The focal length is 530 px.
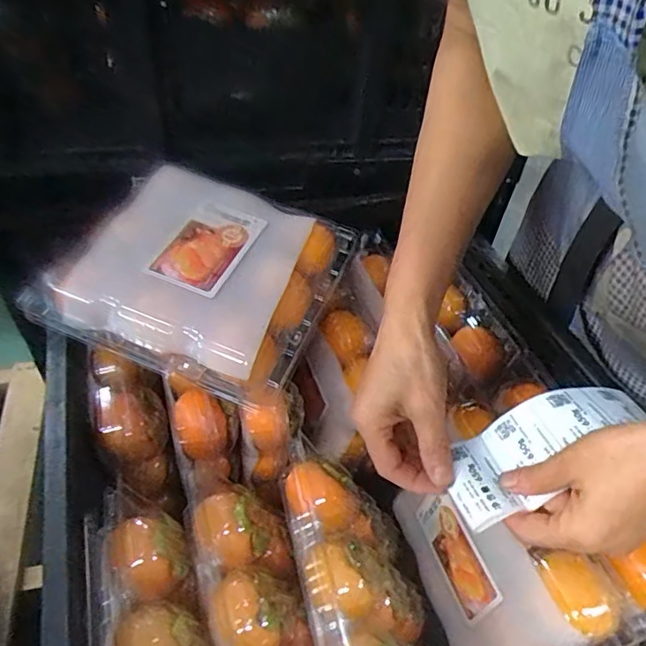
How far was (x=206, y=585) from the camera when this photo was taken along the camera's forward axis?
13.70 inches

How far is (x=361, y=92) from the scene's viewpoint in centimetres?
52.6

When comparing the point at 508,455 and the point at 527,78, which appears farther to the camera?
the point at 508,455

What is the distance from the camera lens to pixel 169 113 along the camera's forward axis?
1.538 ft

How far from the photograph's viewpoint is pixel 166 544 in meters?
0.343

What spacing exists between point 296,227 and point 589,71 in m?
0.263

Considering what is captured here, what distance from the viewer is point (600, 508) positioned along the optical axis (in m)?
0.278

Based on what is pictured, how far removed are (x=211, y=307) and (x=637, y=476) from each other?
284mm

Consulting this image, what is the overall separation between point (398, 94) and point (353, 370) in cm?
28.3

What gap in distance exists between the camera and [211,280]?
0.400m

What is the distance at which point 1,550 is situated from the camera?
91.0 centimetres

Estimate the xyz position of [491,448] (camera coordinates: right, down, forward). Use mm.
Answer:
(117, 87, 361)

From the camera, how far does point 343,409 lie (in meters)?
0.475

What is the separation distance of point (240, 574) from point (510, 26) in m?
0.349

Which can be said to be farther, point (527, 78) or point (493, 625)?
point (493, 625)

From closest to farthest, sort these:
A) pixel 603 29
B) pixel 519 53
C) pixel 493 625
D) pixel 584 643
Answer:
pixel 603 29 → pixel 519 53 → pixel 584 643 → pixel 493 625

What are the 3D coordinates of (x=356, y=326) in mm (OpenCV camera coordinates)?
(31, 3, 470)

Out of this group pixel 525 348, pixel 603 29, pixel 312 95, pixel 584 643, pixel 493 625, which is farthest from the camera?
pixel 312 95

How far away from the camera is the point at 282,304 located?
1.319 feet

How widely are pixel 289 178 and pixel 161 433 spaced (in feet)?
0.949

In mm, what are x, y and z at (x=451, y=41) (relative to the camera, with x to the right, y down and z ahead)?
(88, -192, 364)

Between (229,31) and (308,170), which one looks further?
(308,170)

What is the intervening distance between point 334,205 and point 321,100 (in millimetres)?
102
